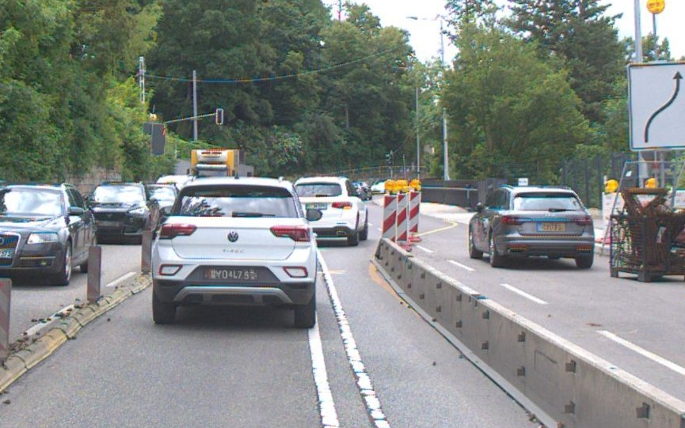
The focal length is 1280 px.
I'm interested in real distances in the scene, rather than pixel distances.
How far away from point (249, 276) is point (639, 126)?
14.5 meters

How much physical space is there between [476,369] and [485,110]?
52152mm

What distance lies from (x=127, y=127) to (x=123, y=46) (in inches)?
573

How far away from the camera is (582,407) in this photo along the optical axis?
8.04 meters

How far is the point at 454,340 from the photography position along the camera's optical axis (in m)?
12.8

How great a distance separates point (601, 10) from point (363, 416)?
2967 inches

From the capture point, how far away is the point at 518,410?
9016mm

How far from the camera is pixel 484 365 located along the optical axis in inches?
442

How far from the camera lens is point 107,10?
4654 centimetres

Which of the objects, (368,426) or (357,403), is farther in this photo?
(357,403)

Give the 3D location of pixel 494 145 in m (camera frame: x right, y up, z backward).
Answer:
(7.29, 3.21, -63.20)

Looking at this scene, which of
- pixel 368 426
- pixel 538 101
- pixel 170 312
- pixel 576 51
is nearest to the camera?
pixel 368 426

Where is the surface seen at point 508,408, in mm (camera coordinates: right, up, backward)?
(1137, -1284, -9089)

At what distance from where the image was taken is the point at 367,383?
33.2ft

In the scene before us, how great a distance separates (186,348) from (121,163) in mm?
48601

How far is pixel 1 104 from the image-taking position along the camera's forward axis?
30.3 m

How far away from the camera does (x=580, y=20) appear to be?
8149 centimetres

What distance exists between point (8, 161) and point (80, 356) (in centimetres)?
2341

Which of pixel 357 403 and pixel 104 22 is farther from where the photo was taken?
pixel 104 22

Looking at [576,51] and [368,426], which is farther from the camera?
[576,51]

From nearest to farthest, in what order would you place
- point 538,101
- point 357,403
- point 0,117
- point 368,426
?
point 368,426 → point 357,403 → point 0,117 → point 538,101

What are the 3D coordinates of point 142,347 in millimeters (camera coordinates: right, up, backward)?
(-1866, -1195, -11839)

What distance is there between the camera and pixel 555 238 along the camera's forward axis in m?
23.0
